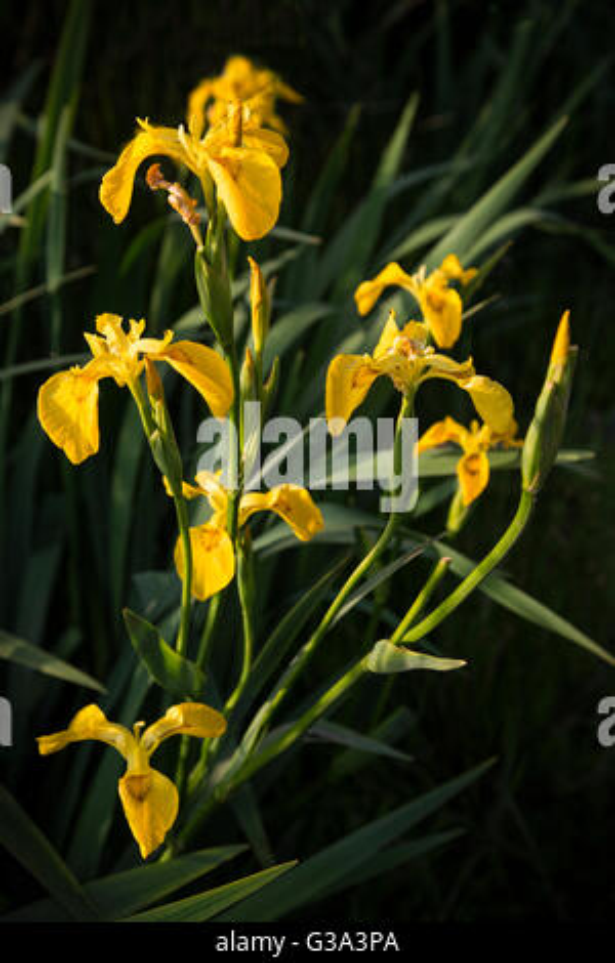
Tell me how wide the yellow iris flower near column 126, row 369 is. Answer: 8.1 centimetres
Edge to edge, how wide is the yellow petal near column 134, row 160? Answer: 3.4 centimetres
Planning a pinch grasp: is the curled petal near column 70, row 412 narrower than the 4 centimetres finger gap? Answer: Yes
Where along the depth axis is the yellow petal near column 134, row 160, counting from the camera? Answer: 70.8 centimetres
